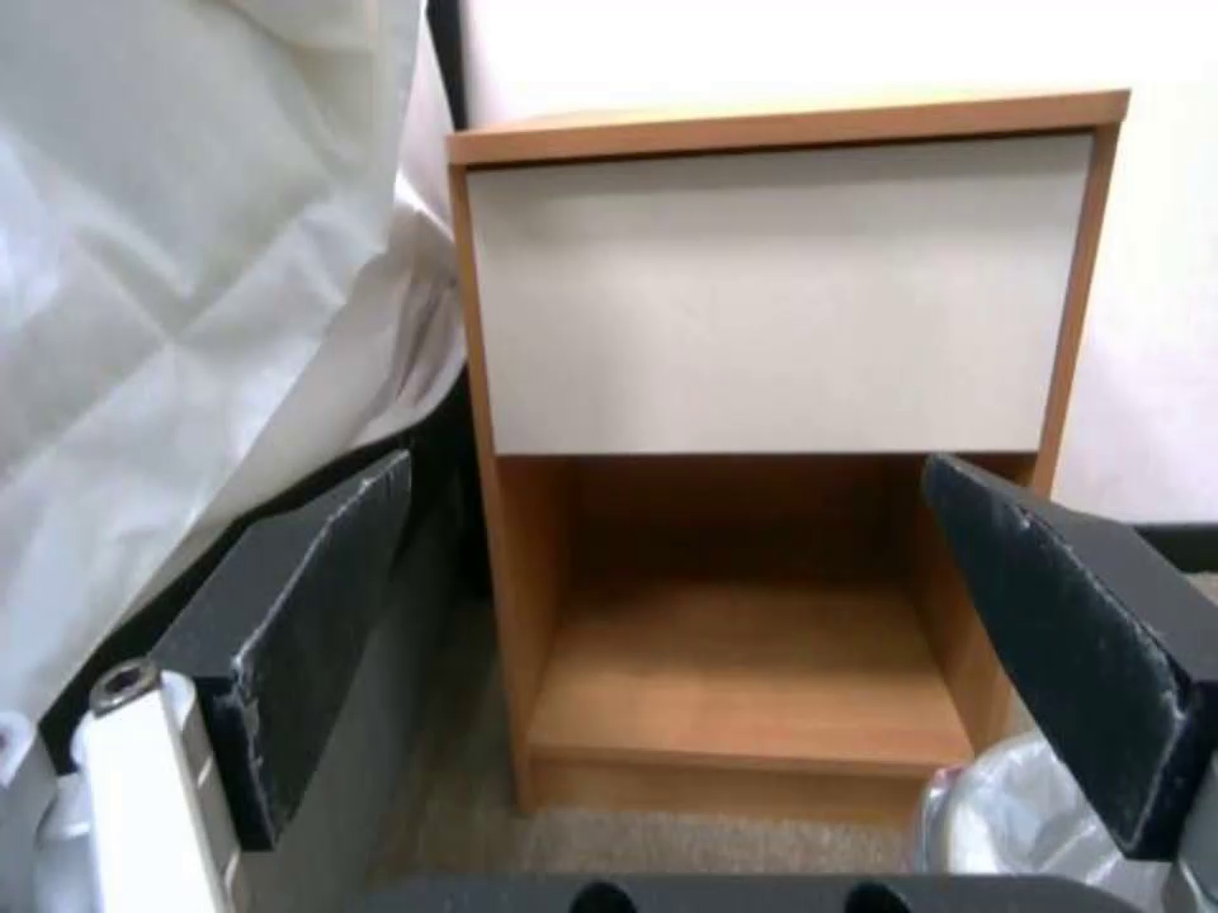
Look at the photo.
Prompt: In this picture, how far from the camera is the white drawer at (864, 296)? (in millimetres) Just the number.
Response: 367

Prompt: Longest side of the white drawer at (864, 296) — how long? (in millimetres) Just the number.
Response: 349

